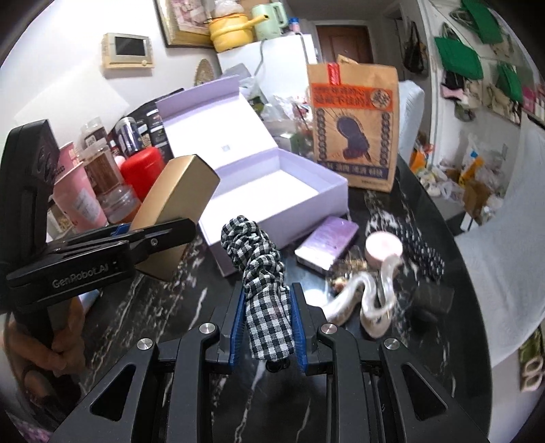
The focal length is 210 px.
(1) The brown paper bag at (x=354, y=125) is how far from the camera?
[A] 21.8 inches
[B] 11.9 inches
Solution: B
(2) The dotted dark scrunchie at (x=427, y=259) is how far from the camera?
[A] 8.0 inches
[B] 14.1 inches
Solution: A
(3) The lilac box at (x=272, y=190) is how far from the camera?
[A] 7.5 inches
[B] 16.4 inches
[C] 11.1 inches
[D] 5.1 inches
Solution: B
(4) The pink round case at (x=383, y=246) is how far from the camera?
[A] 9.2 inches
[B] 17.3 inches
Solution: A
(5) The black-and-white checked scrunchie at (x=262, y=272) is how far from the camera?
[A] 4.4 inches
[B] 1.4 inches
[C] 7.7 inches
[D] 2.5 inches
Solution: A
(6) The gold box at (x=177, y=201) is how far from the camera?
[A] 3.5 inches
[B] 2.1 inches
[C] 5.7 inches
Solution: C
